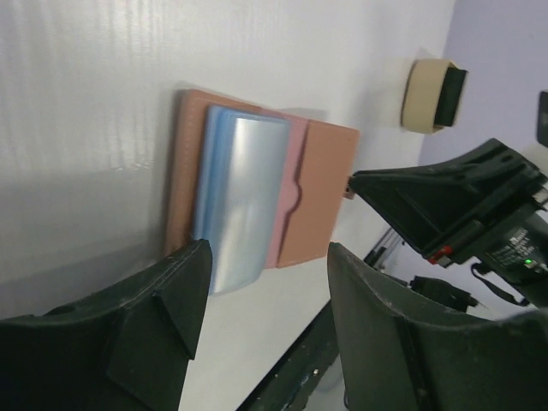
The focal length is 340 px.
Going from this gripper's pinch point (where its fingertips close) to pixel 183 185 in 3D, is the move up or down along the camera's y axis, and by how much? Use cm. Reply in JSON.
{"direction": "up", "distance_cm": 2.7}

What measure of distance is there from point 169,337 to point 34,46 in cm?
9.0

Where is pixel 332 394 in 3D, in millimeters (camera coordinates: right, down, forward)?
(98, 300, 540)

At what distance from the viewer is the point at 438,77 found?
0.429m

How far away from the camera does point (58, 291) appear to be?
116 millimetres

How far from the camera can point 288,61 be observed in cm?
19.8

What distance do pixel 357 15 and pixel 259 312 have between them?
24.6 centimetres

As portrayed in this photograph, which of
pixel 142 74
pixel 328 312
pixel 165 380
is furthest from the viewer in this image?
pixel 328 312

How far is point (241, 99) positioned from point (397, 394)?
147 millimetres

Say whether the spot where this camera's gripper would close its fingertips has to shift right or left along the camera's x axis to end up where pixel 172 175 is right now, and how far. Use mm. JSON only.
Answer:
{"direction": "left", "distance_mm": 39}

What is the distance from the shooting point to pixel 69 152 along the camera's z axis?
0.107 m

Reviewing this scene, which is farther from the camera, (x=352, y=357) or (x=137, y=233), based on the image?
(x=137, y=233)

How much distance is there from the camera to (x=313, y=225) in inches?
9.62

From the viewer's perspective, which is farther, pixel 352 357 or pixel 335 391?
pixel 335 391

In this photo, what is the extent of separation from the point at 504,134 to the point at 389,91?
0.413m

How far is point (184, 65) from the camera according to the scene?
0.444 feet

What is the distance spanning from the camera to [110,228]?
127 millimetres

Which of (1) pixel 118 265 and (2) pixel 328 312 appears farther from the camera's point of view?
(2) pixel 328 312

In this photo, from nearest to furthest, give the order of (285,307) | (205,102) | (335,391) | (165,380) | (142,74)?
(165,380) < (142,74) < (205,102) < (285,307) < (335,391)

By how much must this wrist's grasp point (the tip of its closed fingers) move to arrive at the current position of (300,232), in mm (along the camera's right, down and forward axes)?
(24, -1, 86)

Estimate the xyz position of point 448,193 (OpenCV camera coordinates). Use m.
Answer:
(0.132, -0.013, 0.249)

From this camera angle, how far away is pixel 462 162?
267 mm

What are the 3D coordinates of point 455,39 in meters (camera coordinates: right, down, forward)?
(0.362, -0.336, 0.644)

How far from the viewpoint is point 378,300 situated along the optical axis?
0.079 m

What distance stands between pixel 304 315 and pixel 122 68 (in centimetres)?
29.7

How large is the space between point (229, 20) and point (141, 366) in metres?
0.142

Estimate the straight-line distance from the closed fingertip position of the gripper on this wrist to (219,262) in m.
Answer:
0.030
